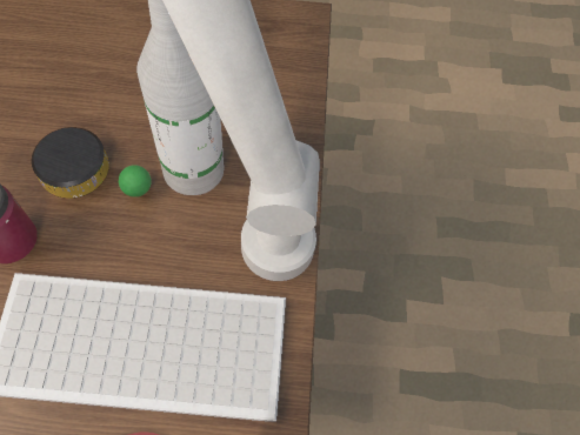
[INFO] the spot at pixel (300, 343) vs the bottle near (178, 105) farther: The spot at pixel (300, 343)
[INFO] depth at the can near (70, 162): 66.8 centimeters
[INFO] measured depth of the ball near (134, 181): 66.2 centimeters
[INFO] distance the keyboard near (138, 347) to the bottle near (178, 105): 25.3 centimeters
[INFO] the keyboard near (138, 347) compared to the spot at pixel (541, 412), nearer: The keyboard near (138, 347)
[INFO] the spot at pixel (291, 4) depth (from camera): 85.5 centimeters
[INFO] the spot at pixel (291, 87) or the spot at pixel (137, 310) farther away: The spot at pixel (291, 87)
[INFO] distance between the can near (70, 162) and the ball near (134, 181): 8.2 centimeters
